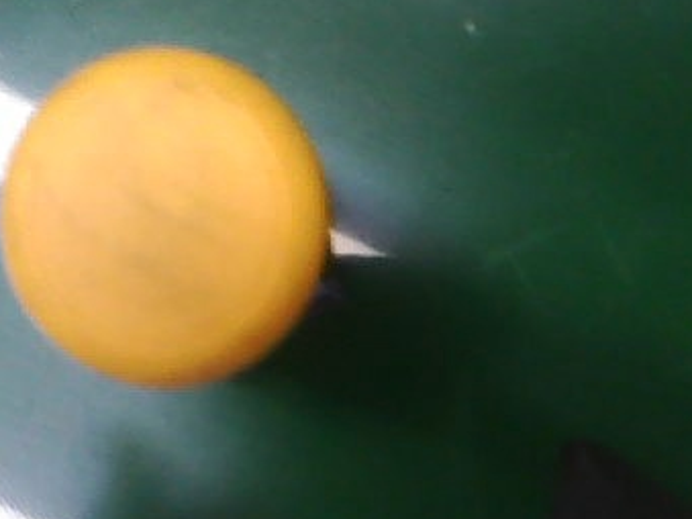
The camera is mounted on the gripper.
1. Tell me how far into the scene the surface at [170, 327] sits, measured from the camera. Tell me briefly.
Somewhere near 96 millimeters.
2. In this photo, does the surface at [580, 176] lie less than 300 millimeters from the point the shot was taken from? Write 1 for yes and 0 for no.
1
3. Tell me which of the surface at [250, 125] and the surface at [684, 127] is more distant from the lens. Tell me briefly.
The surface at [684, 127] lies farther out.
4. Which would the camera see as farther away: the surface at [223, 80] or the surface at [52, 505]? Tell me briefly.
My answer is the surface at [52, 505].
